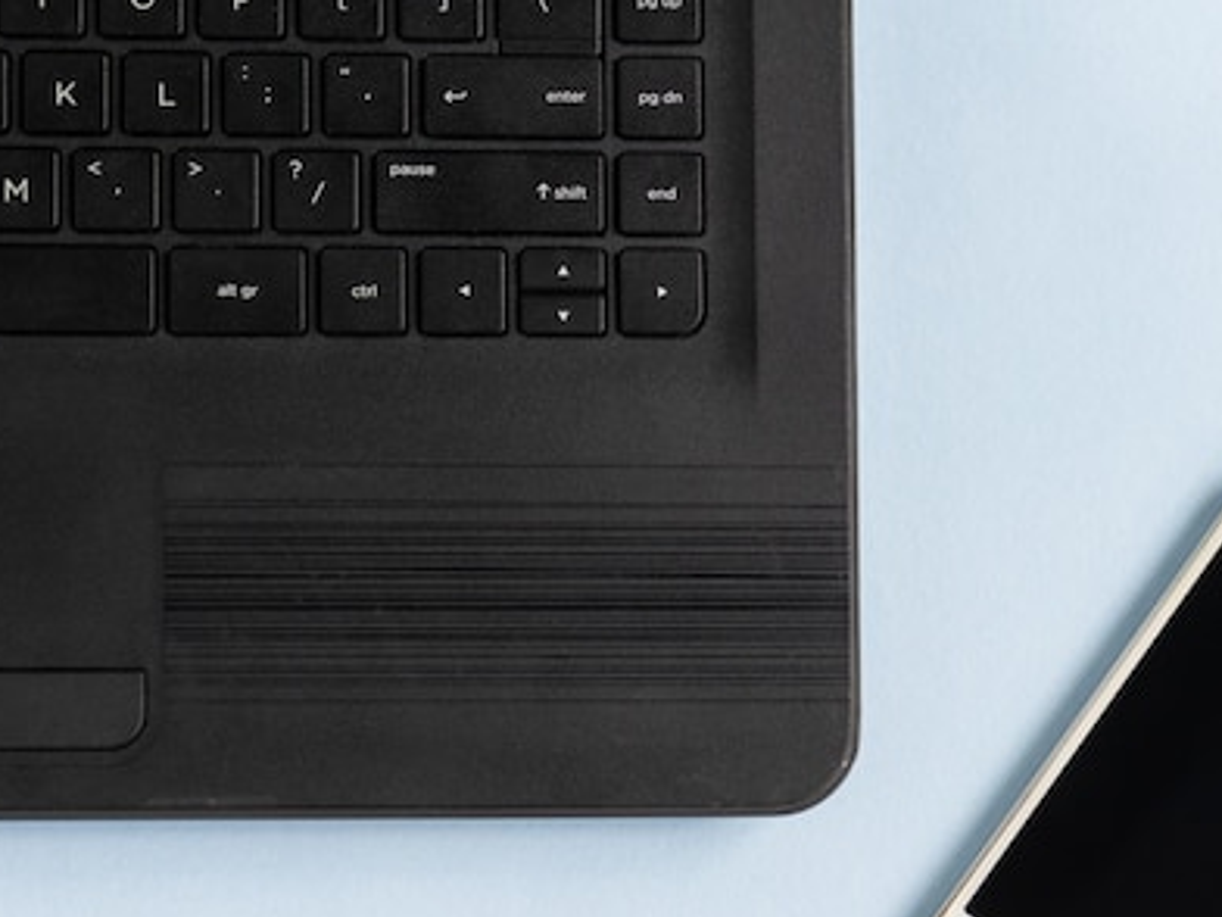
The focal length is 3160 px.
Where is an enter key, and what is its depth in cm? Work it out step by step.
Position in the image: (512, 98)
Endpoints: (425, 95), (603, 101)
Apparent size = √((603 − 425)² + (101 − 95)²) = 178 px
True size ≈ 3.3 cm
Distance = focal length × true size / apparent size = 3160 × 3.3 / 178 = 58.6 cm
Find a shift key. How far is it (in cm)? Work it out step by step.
Position in the image: (490, 191)
Endpoints: (375, 191), (603, 191)
Apparent size = 603 − 375 = 228 px
True size ≈ 4.3 cm
Distance = focal length × true size / apparent size = 3160 × 4.3 / 228 = 59.6 cm
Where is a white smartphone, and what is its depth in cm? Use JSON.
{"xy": [1204, 800], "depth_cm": 62.6}
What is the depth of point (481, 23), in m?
0.595
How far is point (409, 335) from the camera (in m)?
0.596
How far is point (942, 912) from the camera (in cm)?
62.4
